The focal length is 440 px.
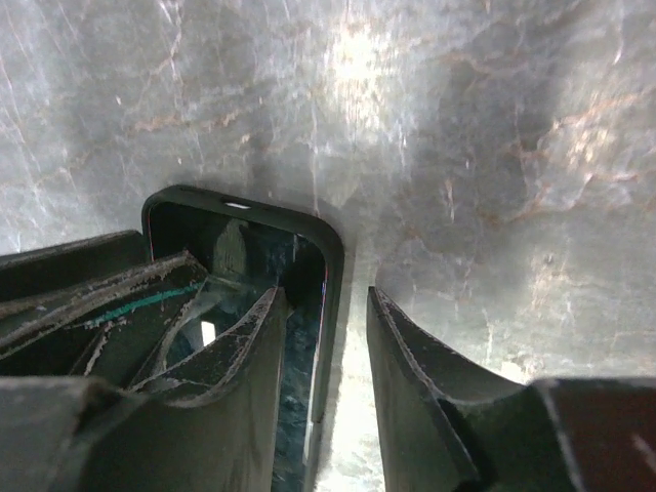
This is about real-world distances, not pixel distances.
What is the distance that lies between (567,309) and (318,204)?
3.22 inches

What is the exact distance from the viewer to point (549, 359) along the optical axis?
139 mm

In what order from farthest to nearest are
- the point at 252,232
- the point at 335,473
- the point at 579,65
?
the point at 335,473 → the point at 252,232 → the point at 579,65

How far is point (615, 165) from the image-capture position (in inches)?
4.25

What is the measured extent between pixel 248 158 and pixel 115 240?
0.060 meters

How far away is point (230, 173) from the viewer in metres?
0.151

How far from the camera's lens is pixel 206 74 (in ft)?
0.449

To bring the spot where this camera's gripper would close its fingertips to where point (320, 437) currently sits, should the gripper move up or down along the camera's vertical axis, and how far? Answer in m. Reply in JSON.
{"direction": "down", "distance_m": 0.065}

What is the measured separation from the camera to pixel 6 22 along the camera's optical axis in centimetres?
15.5

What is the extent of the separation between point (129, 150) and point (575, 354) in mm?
166

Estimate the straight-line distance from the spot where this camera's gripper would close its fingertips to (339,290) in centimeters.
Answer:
0.6

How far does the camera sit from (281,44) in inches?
4.89

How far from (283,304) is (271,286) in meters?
0.016

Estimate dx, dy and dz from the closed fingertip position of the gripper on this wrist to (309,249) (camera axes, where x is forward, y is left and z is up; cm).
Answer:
(-0.8, 0.5, 1.7)

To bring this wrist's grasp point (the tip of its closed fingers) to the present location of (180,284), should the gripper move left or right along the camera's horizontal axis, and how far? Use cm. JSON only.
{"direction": "left", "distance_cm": 5.0}

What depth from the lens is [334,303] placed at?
0.152m

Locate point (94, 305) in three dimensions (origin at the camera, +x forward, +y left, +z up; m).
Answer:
(0.126, 0.067, -0.017)

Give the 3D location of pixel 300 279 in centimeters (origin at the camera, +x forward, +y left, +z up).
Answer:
(14.7, 0.9, -1.1)

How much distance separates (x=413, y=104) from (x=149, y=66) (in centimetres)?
8.7

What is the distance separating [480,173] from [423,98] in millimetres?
26

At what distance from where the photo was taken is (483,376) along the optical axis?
7.7cm

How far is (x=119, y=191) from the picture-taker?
0.568 ft

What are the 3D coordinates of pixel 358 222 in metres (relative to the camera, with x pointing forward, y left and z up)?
(0.141, -0.010, 0.007)

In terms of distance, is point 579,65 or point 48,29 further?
point 48,29

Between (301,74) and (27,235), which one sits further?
(27,235)

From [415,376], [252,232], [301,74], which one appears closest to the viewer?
[415,376]

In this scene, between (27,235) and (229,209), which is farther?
(27,235)
